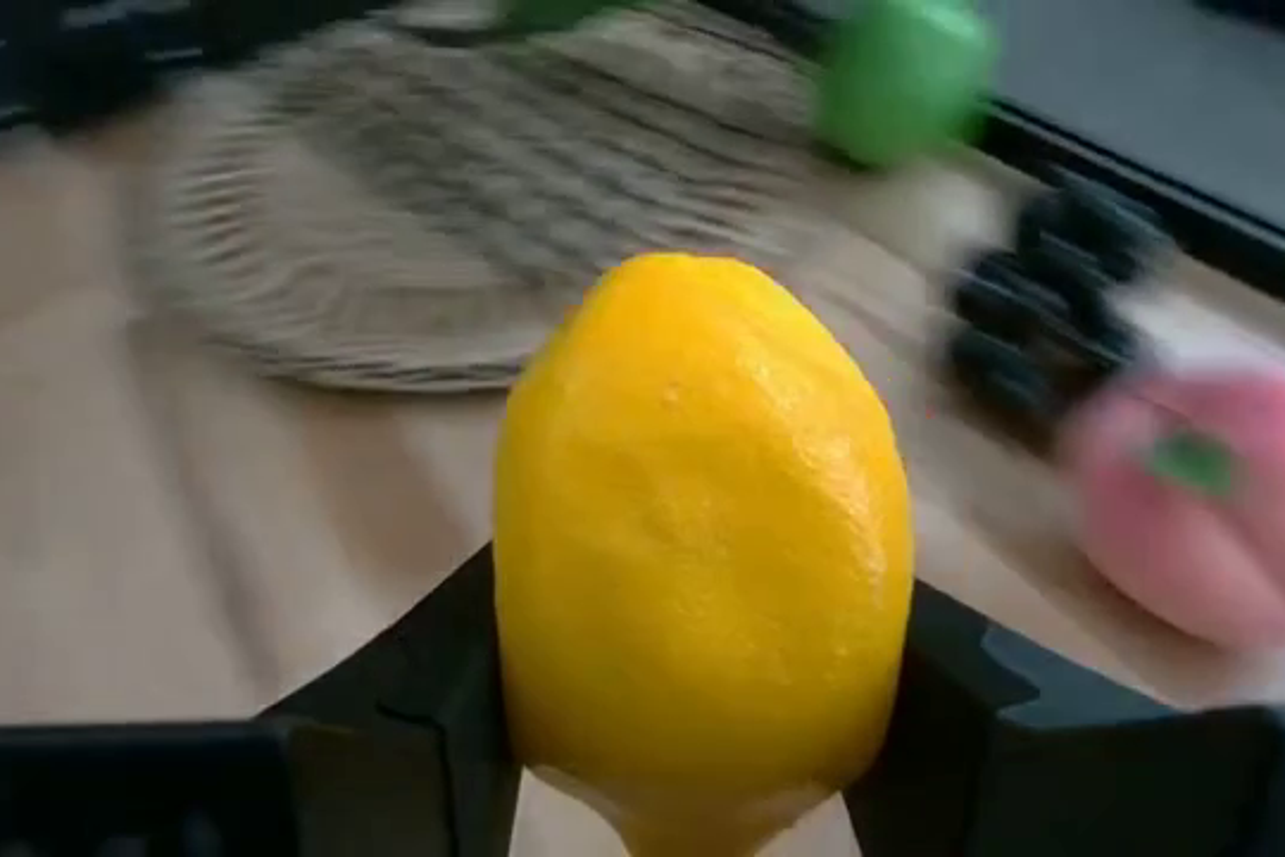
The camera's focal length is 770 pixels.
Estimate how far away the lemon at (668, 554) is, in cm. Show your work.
Real span ≈ 4.2 cm
Opposite edges: (493, 554), (912, 554)
Apparent span = 912 − 493 = 419 px
Distance = focal length × real span ÷ apparent span = 770 × 4.2 ÷ 419 = 7.7 cm
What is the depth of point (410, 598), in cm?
25.9
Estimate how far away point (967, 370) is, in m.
0.28
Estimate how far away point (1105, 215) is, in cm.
28.6
